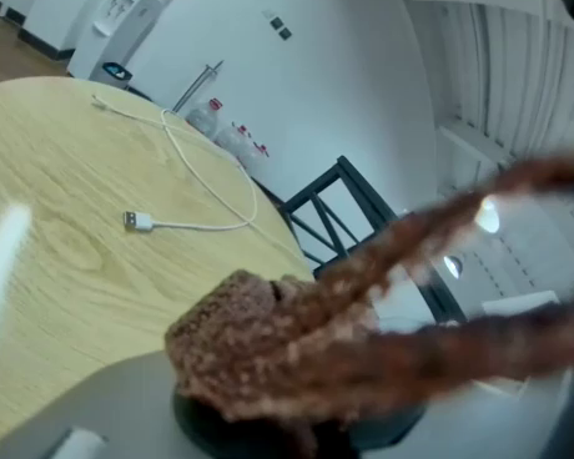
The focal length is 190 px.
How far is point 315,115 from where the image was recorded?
64.65 inches

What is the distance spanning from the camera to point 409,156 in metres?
2.176

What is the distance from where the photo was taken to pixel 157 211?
178 millimetres

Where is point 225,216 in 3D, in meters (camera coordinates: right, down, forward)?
(-0.094, -0.020, 0.276)

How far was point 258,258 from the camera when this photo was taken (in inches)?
11.17

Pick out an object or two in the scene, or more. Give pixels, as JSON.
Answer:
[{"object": "cable", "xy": [141, 222]}]

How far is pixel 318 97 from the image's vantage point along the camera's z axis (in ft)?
4.999

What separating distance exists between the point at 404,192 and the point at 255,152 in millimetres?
2409

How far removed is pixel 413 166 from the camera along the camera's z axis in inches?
91.22

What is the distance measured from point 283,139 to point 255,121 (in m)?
0.332

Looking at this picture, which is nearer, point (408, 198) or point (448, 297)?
point (448, 297)

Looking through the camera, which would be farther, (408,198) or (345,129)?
(408,198)

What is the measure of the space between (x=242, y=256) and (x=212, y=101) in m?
1.647

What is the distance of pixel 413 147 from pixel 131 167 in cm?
283.5

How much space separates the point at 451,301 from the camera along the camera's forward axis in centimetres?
39.1

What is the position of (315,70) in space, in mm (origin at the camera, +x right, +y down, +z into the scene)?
(238, -1386, 1338)

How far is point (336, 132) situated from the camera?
1808 mm

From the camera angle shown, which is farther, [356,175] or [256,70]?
[256,70]
